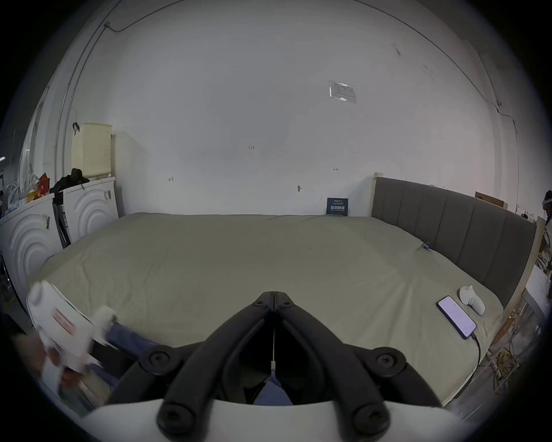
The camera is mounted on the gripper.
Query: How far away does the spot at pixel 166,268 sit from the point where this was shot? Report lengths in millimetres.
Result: 445mm
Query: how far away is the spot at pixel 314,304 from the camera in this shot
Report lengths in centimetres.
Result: 35.7cm
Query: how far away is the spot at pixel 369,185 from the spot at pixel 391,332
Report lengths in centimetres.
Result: 114.6cm
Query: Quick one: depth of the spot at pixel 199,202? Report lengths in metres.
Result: 1.126m
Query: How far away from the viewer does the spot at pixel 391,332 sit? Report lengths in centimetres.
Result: 24.5cm
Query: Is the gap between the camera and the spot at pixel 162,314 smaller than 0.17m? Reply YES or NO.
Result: NO
